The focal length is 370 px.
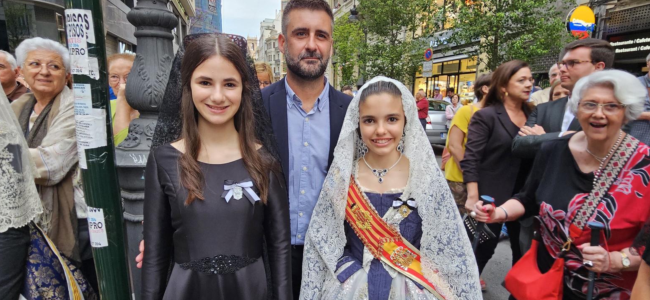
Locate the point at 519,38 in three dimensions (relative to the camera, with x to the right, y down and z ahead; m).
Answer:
(5.33, -3.05, 9.96)

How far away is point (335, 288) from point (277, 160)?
0.69 metres

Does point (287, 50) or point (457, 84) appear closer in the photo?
point (287, 50)

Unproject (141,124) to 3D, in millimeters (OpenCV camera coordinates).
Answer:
(-1338, -184, 2758)

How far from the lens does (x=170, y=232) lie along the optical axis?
1734mm

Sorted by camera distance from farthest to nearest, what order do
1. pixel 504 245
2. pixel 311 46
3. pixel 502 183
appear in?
pixel 504 245 > pixel 502 183 > pixel 311 46

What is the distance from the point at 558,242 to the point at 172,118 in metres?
2.11

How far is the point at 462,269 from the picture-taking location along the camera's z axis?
5.44ft

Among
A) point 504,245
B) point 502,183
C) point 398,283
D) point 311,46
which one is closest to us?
point 398,283

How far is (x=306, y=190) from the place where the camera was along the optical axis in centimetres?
215

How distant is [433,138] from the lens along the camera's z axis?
38.2ft

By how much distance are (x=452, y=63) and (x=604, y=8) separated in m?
8.30

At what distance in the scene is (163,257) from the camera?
5.59 ft

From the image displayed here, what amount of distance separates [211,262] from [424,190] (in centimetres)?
103

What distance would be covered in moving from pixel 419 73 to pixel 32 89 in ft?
56.4

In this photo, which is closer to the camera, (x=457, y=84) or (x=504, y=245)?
(x=504, y=245)

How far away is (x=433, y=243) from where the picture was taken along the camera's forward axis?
170 centimetres

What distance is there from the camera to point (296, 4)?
7.25 feet

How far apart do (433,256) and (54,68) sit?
2.78 meters

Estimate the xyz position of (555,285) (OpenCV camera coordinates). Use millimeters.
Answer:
(1241, 730, 1887)

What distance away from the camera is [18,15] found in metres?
7.17

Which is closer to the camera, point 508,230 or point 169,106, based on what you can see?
point 169,106

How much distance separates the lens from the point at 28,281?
5.91ft
